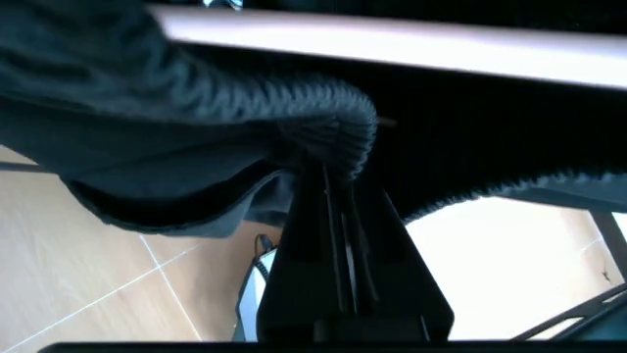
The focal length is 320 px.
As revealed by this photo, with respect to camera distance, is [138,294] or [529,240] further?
[529,240]

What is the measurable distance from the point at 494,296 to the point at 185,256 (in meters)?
1.241

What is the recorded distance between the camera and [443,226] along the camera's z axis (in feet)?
4.267

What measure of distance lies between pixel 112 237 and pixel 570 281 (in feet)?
6.071

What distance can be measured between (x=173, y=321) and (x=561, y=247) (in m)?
1.601

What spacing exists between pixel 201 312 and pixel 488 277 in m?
1.145

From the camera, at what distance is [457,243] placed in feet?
4.269

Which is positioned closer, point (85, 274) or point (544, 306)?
point (85, 274)

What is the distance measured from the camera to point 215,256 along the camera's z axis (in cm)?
117.0

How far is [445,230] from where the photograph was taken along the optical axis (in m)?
1.300

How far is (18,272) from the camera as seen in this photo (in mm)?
1080

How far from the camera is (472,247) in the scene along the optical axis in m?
1.308

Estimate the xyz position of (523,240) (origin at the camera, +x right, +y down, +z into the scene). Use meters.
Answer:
(0.909, 0.271, 1.337)

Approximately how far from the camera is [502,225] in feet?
4.369

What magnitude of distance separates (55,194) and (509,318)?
71.33 inches

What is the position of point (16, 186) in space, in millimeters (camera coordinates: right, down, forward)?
(-1018, 35, 1098)

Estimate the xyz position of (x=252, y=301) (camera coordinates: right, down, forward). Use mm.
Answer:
(-167, 363, 927)

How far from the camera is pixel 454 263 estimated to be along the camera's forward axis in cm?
129.4

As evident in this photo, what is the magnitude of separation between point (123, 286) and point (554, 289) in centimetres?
171.8

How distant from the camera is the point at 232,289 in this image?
1.169 meters

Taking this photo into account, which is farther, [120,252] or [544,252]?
[544,252]
